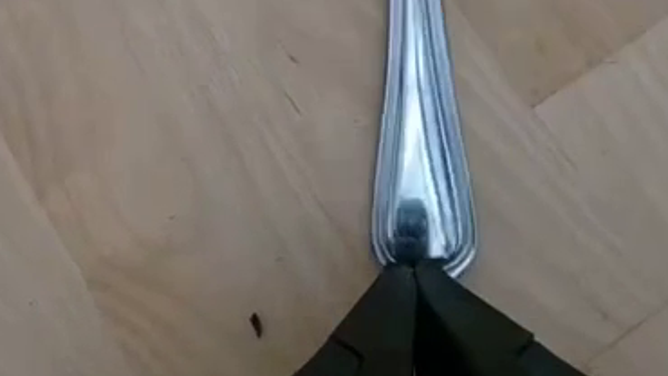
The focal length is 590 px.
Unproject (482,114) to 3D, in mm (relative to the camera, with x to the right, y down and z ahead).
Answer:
(29, -14, 114)

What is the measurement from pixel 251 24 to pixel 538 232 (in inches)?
2.75

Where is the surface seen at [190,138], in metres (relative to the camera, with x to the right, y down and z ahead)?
(-0.028, -0.010, 0.114)

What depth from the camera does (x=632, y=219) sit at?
11.0cm

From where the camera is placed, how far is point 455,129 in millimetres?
111

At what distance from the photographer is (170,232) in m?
0.111

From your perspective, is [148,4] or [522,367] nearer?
[522,367]

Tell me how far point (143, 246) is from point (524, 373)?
7.5 centimetres

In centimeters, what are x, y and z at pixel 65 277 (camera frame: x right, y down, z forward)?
(-5.0, 1.7, 11.0)

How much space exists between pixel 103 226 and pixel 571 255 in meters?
0.089

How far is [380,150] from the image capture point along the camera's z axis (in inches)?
4.36

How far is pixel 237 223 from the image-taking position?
0.111m

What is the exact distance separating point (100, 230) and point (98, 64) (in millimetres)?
33

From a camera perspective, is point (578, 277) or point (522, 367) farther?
point (578, 277)

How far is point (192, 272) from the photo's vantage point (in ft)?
0.362

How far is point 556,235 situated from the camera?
0.110 metres

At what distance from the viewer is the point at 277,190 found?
0.112 meters

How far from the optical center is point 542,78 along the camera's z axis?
11.5cm

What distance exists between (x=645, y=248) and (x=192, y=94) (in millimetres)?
93

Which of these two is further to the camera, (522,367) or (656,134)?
(656,134)

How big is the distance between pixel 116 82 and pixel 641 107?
0.105 metres
